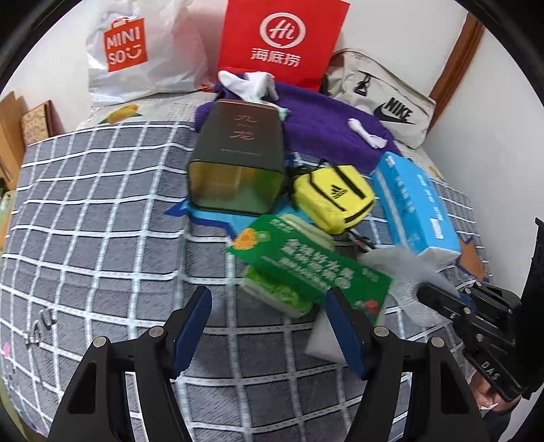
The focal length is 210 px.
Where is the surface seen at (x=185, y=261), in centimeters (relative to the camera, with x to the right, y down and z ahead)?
(-6.7, 2.0, 15.9)

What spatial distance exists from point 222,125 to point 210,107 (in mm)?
74

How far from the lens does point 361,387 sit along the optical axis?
0.134 metres

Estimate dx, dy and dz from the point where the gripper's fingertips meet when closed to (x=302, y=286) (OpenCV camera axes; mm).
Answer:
(23, -1, 8)

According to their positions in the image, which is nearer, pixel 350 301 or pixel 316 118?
pixel 350 301

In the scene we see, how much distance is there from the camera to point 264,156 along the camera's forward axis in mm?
157

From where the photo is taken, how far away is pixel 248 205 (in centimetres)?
19.0

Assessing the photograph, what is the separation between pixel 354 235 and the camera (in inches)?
8.49

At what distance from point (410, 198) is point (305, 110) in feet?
0.894

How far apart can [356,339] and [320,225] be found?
136 millimetres

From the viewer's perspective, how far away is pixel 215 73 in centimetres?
33.8

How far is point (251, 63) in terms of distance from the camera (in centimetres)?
31.5

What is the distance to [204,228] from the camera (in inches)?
7.17

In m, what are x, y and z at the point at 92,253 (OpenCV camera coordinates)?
(-0.160, 0.016, 0.139)

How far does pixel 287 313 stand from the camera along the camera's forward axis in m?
0.151

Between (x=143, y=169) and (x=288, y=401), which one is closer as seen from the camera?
(x=288, y=401)

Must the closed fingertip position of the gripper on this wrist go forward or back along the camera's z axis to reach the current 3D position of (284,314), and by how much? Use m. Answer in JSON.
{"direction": "forward", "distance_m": 0.025}

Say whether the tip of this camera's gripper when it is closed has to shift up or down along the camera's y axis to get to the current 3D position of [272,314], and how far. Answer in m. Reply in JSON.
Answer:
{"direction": "down", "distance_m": 0.026}

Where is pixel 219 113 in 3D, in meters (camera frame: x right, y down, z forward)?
(-0.050, -0.124, 0.181)

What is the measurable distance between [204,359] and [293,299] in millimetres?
76

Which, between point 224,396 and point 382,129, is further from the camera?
point 382,129

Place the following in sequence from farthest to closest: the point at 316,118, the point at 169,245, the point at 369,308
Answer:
the point at 316,118 > the point at 169,245 > the point at 369,308

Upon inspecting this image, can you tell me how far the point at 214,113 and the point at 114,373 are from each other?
0.221 meters

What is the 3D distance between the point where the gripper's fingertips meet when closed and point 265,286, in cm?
1.2

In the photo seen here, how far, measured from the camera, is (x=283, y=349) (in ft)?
0.466

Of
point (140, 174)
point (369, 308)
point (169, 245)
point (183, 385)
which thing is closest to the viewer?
point (183, 385)

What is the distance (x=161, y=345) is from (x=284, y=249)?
0.354 ft
